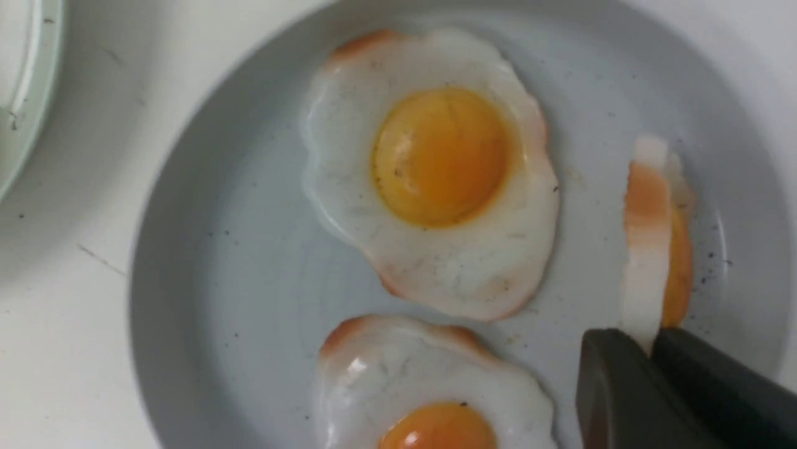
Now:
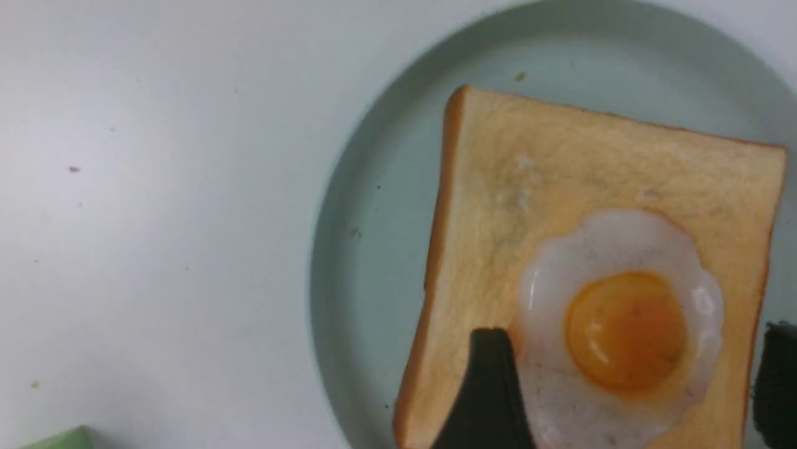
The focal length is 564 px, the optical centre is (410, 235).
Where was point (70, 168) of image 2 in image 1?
out of view
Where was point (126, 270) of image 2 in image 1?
out of view
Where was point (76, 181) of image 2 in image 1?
out of view
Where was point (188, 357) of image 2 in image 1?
out of view
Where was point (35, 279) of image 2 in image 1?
out of view
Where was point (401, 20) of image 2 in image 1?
out of view
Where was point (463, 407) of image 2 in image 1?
on the gripper
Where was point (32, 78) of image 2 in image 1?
out of view
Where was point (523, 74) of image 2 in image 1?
out of view
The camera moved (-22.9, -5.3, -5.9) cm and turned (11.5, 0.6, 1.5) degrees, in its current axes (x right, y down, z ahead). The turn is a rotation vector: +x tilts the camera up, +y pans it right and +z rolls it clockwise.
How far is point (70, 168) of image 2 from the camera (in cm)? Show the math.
Same point in image 1: out of view, so can't triangulate
Depth ≈ 18.5 cm
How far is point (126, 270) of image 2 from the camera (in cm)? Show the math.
Same point in image 1: out of view, so can't triangulate
Depth ≈ 18.8 cm
